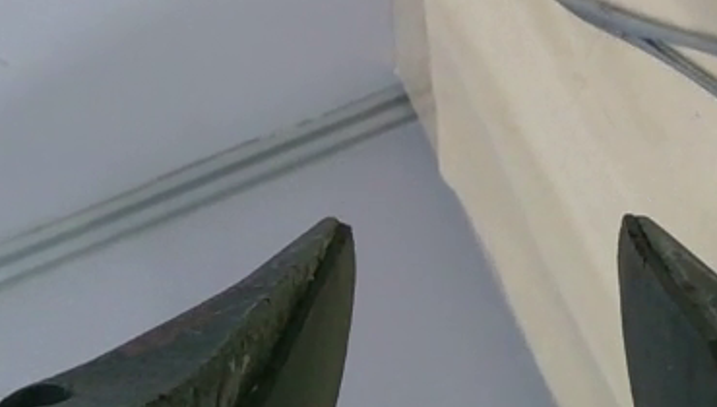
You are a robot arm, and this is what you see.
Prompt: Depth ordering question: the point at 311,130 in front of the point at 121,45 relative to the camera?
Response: no

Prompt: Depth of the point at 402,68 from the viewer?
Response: 738 mm

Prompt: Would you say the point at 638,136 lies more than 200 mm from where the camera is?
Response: yes

